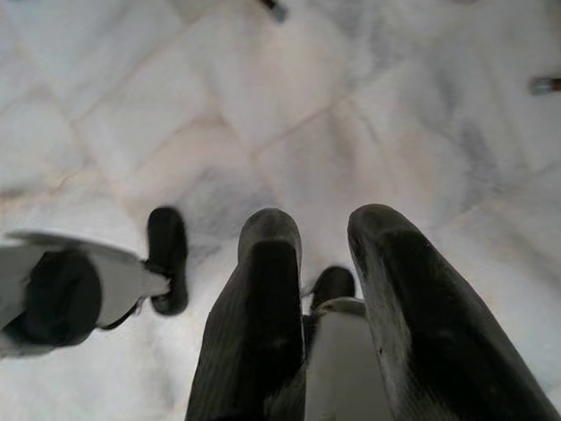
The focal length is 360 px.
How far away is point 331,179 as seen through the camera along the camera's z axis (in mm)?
641

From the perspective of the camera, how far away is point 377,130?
0.638 m

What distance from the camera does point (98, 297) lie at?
0.346m

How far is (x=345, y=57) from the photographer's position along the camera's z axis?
64.4 centimetres

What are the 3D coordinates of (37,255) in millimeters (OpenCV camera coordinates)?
(-207, 38, 305)

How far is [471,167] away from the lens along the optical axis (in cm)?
62.3

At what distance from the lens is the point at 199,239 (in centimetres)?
65.5

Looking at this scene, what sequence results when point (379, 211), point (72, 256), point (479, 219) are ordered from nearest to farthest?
point (379, 211)
point (72, 256)
point (479, 219)

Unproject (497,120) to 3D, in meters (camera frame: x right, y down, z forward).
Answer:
(0.375, -0.156, 0.622)

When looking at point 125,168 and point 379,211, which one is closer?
point 379,211

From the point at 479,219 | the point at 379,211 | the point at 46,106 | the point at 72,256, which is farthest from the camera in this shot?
the point at 46,106

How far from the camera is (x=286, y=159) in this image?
64.7 cm

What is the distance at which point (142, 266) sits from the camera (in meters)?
0.489

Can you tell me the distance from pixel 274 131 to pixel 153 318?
1.332 ft

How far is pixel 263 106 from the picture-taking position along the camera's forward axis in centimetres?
65.2

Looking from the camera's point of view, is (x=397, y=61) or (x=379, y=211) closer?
(x=379, y=211)

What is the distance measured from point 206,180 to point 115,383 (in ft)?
1.346

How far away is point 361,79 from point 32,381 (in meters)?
0.829

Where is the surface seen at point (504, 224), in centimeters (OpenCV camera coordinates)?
(38.3, 2.5, 61.6)

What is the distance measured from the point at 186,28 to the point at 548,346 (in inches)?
33.23

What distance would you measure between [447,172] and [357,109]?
0.192 m

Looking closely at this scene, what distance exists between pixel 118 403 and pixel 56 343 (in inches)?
17.75
